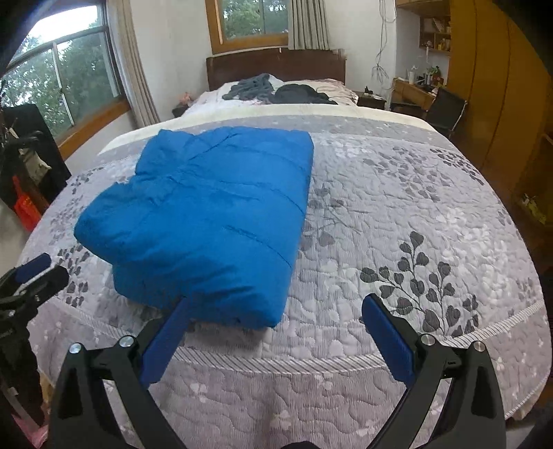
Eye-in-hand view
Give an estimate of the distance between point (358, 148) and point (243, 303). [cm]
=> 46.1 centimetres.
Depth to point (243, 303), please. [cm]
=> 14.6 centimetres.
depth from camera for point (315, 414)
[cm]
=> 15.1 centimetres.
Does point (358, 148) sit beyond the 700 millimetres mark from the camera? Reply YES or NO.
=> NO.
